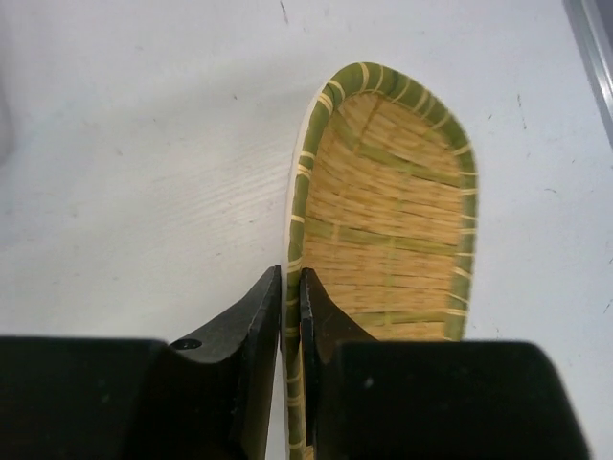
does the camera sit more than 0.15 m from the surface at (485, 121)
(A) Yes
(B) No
A
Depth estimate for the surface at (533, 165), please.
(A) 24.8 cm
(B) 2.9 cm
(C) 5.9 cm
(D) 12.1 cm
A
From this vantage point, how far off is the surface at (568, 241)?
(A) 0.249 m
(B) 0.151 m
A
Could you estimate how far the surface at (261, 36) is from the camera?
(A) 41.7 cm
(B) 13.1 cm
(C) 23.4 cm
C
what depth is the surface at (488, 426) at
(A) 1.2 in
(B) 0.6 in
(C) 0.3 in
A
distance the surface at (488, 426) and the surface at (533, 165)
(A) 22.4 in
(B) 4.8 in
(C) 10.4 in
C
